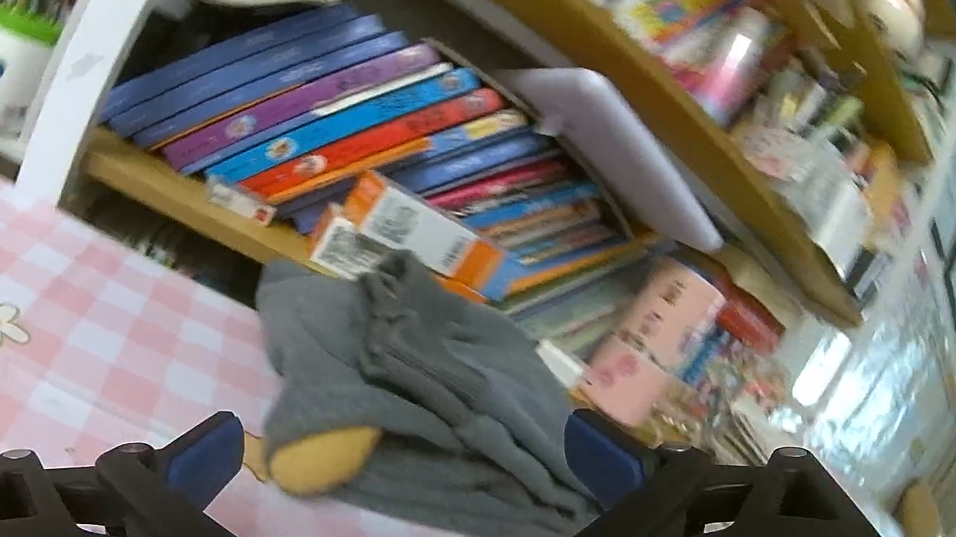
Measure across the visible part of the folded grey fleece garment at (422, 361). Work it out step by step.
True size ≈ 13.7 cm
Opposite edges: (415, 259), (434, 526)
Size in pixels = √((434 − 415)² + (526 − 259)²) = 268 px
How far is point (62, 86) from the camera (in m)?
0.280
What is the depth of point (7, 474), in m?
0.072
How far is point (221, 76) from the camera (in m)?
0.384
